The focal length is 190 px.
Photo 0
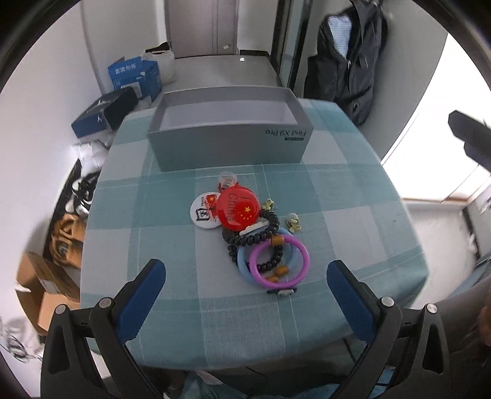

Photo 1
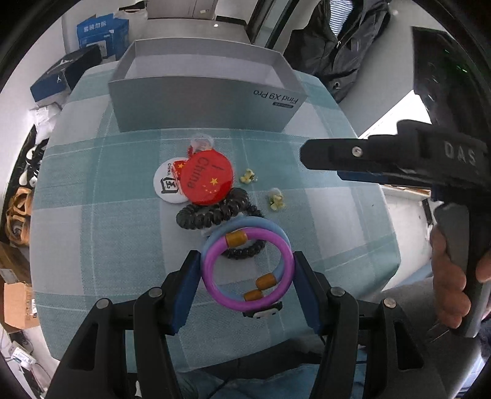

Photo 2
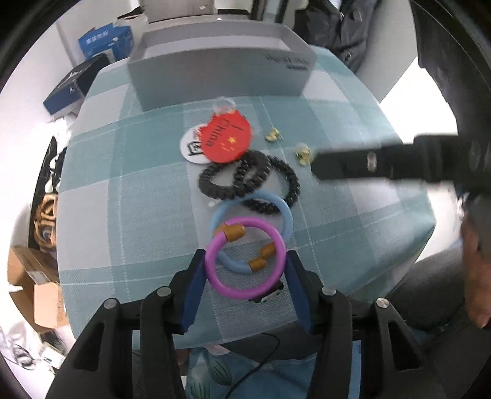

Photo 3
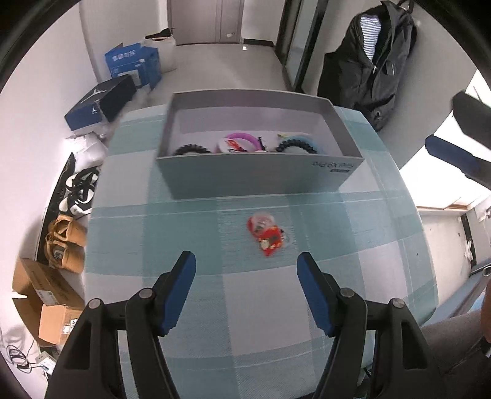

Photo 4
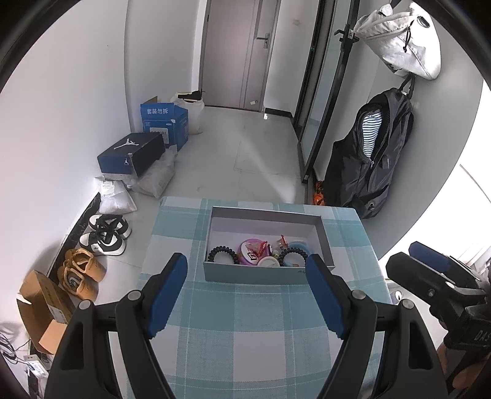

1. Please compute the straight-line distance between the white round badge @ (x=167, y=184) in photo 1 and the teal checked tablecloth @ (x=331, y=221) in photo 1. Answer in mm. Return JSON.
{"result_mm": 165}
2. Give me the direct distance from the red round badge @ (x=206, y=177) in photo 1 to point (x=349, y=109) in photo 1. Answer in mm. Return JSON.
{"result_mm": 526}
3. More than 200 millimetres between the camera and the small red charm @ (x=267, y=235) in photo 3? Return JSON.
{"result": false}
